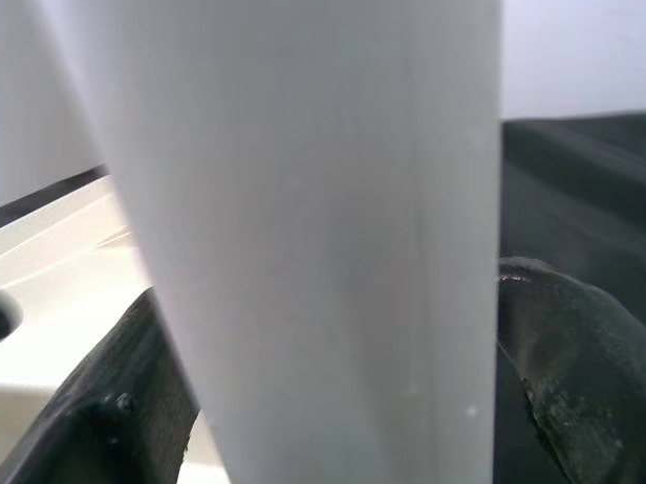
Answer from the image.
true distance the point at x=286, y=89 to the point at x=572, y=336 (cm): 5.8
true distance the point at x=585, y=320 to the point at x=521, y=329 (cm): 1.3
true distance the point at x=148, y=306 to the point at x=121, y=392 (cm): 1.7
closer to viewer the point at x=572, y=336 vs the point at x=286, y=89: point at x=286, y=89
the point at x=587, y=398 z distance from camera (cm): 6.3
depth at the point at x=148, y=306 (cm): 7.4
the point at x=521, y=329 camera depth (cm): 7.6
